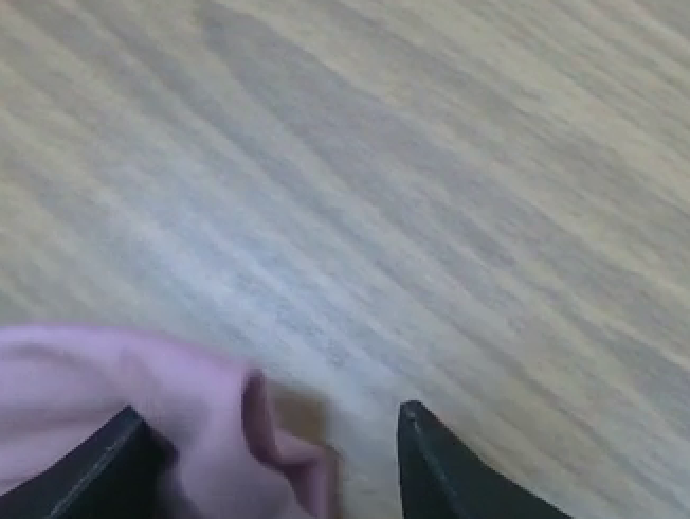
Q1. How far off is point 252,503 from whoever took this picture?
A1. Around 0.15 m.

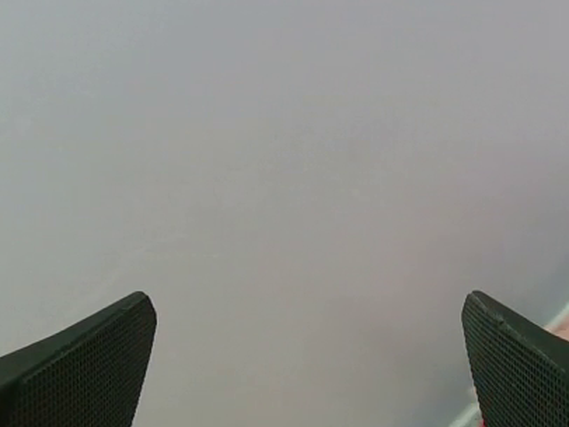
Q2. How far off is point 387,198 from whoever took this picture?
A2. Around 0.39 m.

